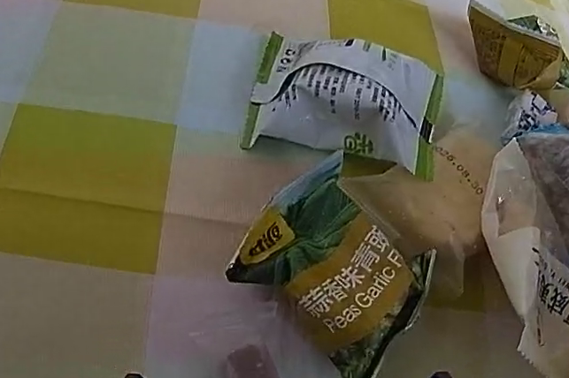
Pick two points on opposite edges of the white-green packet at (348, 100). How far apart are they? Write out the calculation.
Actual size ≈ 6.8 cm
Edge pixels: (252, 87), (437, 113)
Size in pixels = sqrt((437 - 252)^2 + (113 - 87)^2) = 187 px
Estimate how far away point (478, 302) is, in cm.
18.4
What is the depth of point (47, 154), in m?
0.160
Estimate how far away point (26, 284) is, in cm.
14.1
